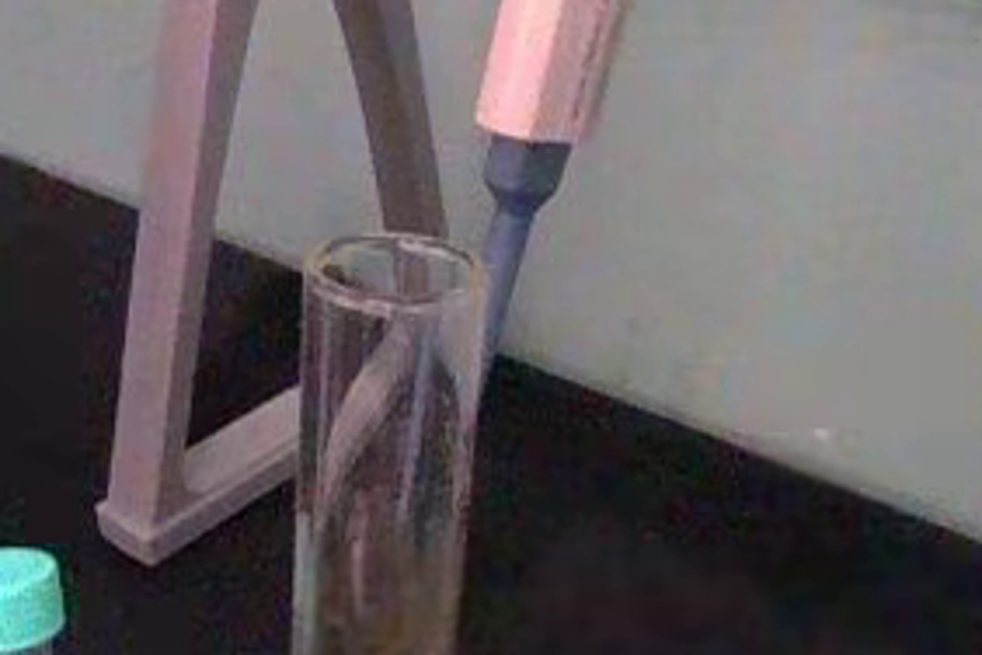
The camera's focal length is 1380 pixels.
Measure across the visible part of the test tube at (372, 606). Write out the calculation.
Actual span ≈ 1.6 cm
Edges: (295, 604), (458, 610)
Span in the image = sqrt((458 - 295)^2 + (610 - 604)^2) = 163 px
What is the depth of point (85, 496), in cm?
45.4
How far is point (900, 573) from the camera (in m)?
0.407
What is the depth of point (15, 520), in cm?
44.3
